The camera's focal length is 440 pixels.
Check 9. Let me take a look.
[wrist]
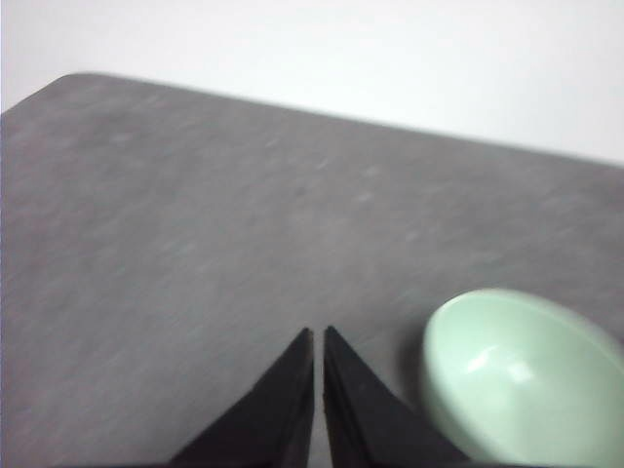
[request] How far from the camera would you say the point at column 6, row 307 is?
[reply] approximately 28.7 cm
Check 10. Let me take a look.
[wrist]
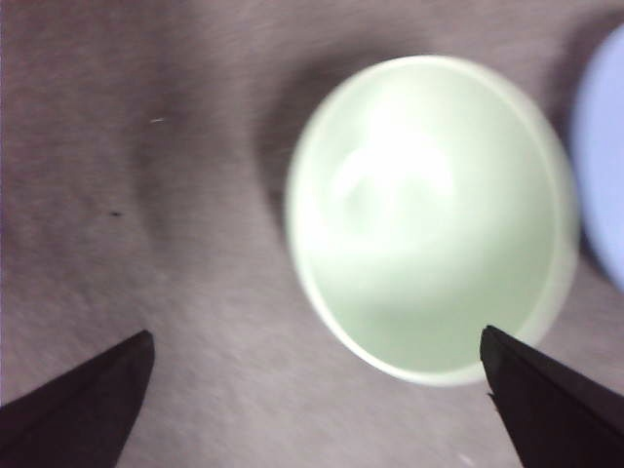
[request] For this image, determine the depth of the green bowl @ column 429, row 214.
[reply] approximately 23.9 cm
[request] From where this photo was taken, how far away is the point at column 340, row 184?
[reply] approximately 22.1 cm
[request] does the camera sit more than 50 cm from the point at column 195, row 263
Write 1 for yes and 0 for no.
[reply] 0
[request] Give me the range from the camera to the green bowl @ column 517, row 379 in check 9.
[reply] approximately 31.0 cm
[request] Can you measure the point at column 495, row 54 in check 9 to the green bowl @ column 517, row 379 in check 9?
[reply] approximately 56.3 cm
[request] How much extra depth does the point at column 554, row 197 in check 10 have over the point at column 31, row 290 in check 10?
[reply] approximately 3.2 cm
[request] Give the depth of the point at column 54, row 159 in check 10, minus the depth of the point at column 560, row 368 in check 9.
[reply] -11.4 cm
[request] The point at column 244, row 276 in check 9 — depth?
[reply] approximately 35.8 cm
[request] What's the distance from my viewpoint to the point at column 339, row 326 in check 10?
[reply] approximately 17.9 cm
